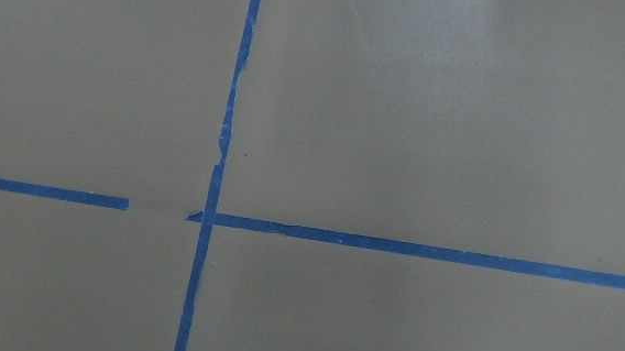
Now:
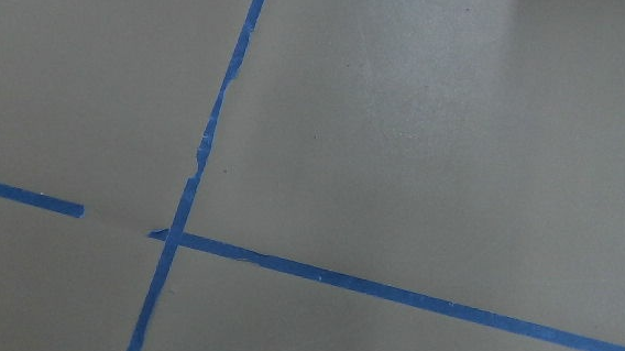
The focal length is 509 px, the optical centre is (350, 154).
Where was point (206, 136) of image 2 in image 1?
[225, 126]
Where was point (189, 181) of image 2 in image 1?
[216, 167]
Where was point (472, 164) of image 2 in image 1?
[470, 122]
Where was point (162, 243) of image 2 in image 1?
[199, 224]
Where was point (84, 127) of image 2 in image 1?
[118, 130]
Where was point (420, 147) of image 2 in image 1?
[420, 112]
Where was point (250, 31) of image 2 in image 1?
[252, 23]
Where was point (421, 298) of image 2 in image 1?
[434, 250]
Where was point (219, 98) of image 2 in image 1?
[232, 89]
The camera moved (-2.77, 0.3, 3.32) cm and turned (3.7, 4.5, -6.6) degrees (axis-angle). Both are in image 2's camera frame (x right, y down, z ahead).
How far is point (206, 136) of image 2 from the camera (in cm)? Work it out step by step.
Match in image 1: (225, 126)
Lens distortion: small
With the camera's turn undone = (225, 126) rotated by (-3.7, -4.5, 6.6) degrees = (184, 142)
Shift in x = 184 − 206 = -22 px
Pixels from centre = 184 − 350 = -166 px
Depth = (focal length × move right − pixels from centre × move ahead) / shift = (509 × (-2.77) − (-166) × 3.32) / (-22) = (-1409.93 − (-551.12)) / (-22) = -858.81 / (-22) = 39.0 cm
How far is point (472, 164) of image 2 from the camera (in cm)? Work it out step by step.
Match in image 1: (470, 122)
Lens distortion: small
With the camera's turn undone = (470, 122) rotated by (-3.7, -4.5, 6.6) degrees = (429, 167)
Shift in x = 429 − 472 = -43 px
Pixels from centre = 429 − 350 = 79 px
Depth = (focal length × move right − pixels from centre × move ahead) / shift = (509 × (-2.77) − 79 × 3.32) / (-43) = (-1409.93 − 262.28) / (-43) = -1672.21 / (-43) = 38.9 cm
